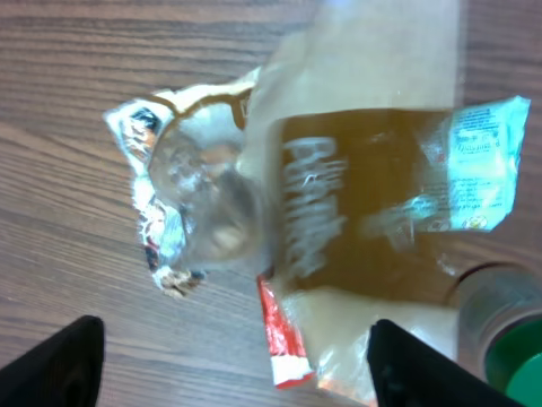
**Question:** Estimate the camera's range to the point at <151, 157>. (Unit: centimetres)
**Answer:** 25.9

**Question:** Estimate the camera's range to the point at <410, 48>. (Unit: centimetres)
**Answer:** 22.8

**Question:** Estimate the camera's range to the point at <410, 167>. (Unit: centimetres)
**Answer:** 22.3

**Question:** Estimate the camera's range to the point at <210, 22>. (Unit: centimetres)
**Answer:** 23.3

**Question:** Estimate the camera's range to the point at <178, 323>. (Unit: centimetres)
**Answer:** 30.6

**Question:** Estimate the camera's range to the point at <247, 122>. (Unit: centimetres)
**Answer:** 22.8

